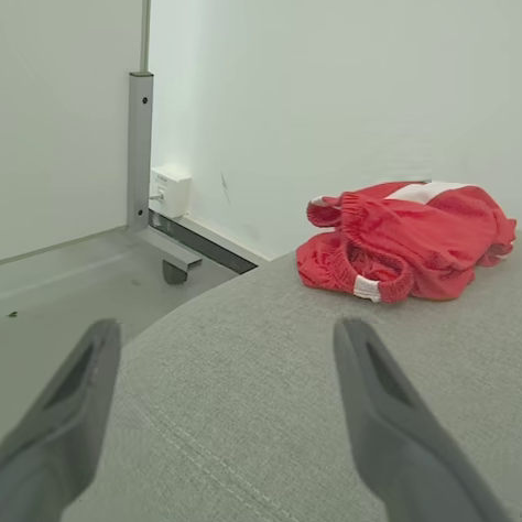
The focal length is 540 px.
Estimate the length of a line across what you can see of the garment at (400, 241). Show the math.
Real span ~ 17.5 cm
Edges: (308, 241), (512, 241)
Span in the image = 512 - 308 = 204 px
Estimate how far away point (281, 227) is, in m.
1.017
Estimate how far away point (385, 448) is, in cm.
8.1
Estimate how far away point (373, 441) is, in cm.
8.3
